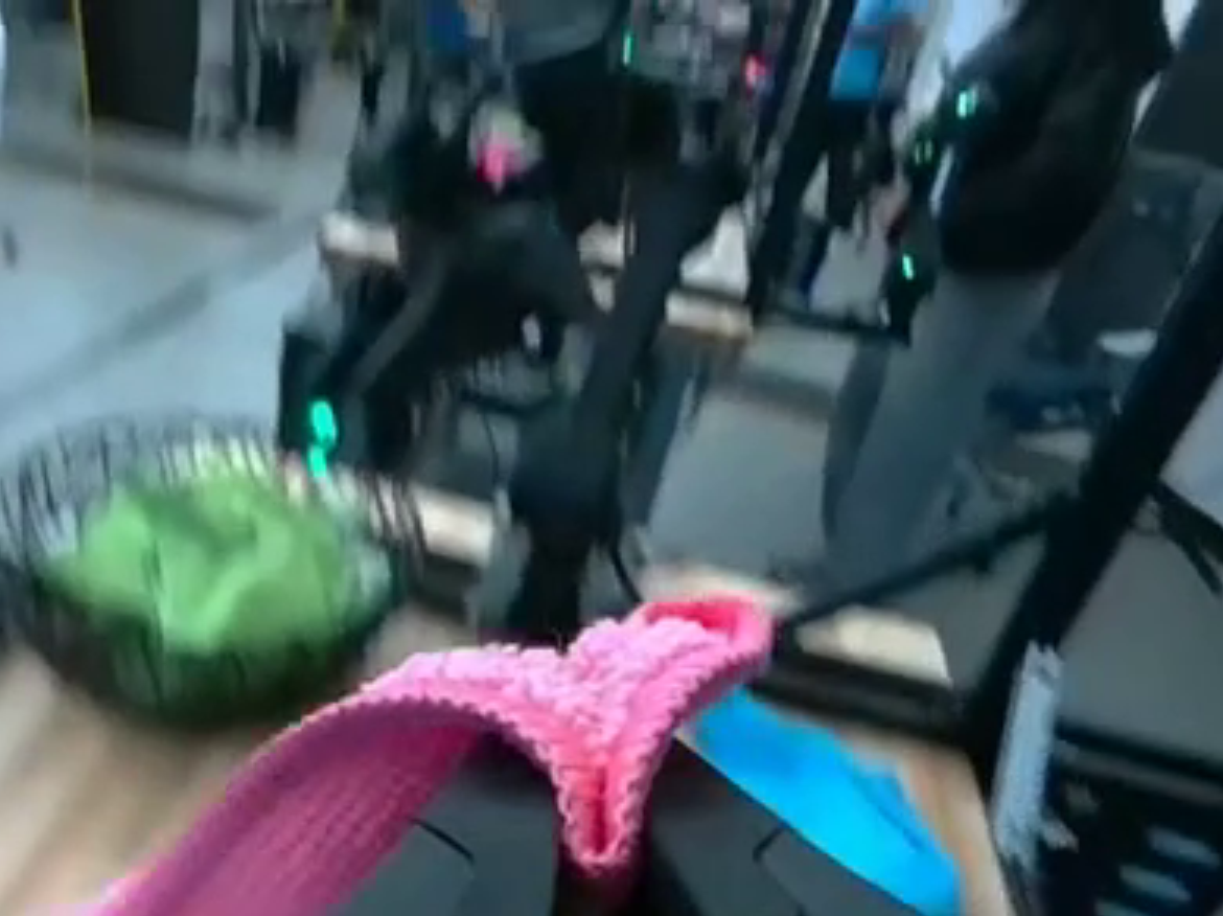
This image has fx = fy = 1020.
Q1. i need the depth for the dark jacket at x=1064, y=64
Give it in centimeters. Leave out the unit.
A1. 162.3

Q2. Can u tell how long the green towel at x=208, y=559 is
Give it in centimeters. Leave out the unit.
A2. 20.5

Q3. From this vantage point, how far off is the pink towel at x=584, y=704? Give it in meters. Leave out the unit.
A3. 0.094

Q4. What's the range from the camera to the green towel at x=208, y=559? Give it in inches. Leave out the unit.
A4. 26.3

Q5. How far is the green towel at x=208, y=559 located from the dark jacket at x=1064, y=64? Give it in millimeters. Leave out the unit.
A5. 1682

